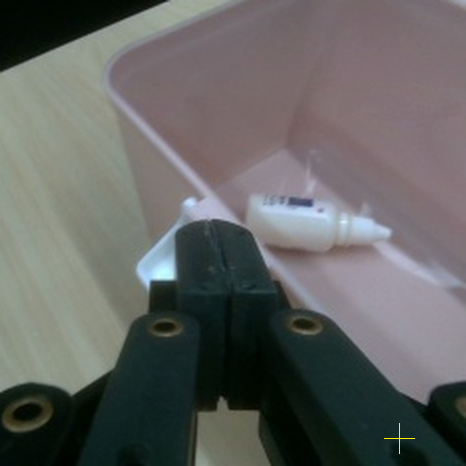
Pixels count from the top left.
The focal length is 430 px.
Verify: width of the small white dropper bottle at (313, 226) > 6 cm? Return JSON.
{"answer": false}

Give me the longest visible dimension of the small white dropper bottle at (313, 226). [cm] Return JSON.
{"answer_cm": 8.6}

